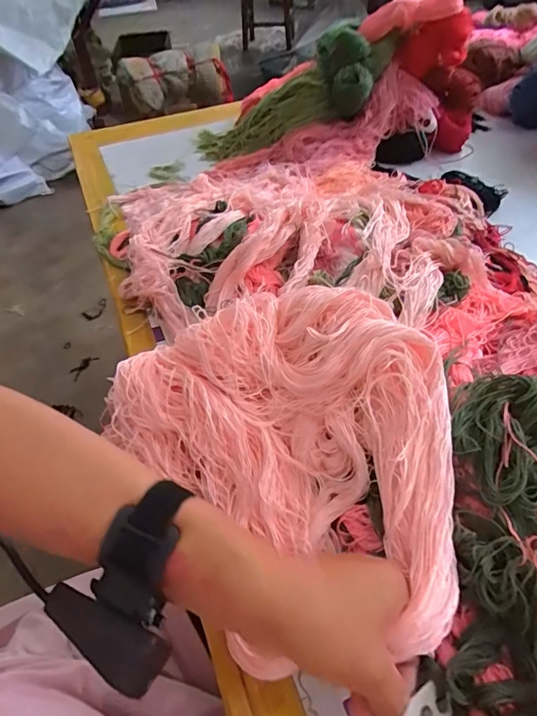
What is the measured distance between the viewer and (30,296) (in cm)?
165.6

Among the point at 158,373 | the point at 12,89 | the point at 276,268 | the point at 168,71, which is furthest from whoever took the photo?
the point at 12,89

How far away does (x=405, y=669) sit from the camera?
273mm

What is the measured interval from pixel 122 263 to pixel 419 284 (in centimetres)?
38.0

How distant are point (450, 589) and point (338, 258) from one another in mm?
322

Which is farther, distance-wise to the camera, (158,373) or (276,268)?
(276,268)

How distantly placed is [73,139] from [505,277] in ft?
2.602

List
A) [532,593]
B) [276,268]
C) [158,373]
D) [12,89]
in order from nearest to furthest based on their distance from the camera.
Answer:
[532,593], [158,373], [276,268], [12,89]

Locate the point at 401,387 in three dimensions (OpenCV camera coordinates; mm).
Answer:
(101, 22, 350)

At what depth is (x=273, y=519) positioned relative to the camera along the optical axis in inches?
13.50

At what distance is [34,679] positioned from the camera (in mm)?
350

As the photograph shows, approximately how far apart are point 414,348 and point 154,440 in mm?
229

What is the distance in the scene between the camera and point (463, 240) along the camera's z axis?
458 millimetres

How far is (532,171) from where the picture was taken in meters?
0.766

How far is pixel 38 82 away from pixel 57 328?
3.840 feet

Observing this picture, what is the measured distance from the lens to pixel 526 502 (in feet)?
0.980

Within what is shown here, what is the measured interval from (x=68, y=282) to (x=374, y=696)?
1.705 metres

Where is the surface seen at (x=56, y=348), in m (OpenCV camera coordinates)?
(-0.706, -0.031, 1.537)

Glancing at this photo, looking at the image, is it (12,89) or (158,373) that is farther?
(12,89)

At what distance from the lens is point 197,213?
1.867ft

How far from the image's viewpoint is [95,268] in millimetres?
1696

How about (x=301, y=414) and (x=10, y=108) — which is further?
(x=10, y=108)

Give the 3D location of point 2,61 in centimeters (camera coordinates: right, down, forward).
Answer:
(-105.5, -117.8, 183.4)
